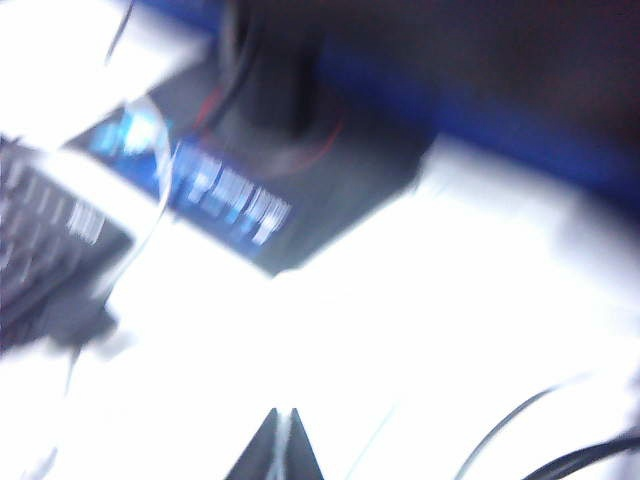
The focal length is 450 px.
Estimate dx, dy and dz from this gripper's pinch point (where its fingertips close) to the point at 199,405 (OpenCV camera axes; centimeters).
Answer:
(-5.3, 4.5, 12.7)

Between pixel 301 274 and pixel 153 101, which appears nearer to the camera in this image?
pixel 301 274

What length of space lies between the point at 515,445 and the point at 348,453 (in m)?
0.086

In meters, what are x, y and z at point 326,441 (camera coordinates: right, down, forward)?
(0.000, 0.104, 0.233)

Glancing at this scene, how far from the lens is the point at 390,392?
250 millimetres

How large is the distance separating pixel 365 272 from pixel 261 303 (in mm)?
75

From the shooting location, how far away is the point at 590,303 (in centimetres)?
29.1

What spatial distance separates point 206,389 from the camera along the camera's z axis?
228 millimetres

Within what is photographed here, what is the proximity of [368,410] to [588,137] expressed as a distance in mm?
168

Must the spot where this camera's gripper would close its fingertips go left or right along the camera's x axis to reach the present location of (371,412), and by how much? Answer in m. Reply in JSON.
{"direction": "right", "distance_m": 0.033}

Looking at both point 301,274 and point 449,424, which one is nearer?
point 449,424

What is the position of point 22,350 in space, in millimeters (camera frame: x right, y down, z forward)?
(-174, 65, 262)

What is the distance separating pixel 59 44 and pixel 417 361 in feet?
1.571

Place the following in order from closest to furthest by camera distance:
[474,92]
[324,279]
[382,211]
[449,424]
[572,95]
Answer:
1. [572,95]
2. [474,92]
3. [449,424]
4. [324,279]
5. [382,211]

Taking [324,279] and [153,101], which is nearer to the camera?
[324,279]

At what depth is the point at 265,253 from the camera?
30.2cm

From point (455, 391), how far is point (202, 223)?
196 millimetres

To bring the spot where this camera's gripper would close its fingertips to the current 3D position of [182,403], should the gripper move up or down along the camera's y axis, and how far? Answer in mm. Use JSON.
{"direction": "down", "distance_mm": 44}

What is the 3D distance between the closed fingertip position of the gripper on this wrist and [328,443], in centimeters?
15.3

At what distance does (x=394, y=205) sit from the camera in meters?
0.343

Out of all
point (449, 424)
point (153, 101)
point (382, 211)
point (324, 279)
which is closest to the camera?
point (449, 424)

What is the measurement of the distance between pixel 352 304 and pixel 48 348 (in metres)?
0.179

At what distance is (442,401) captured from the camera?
0.815 ft

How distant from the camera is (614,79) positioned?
0.547 ft

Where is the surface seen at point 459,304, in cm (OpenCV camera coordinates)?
(8.5, 4.2, 28.8)

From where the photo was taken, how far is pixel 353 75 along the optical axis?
41.3 cm

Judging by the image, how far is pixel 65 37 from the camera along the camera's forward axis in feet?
1.590
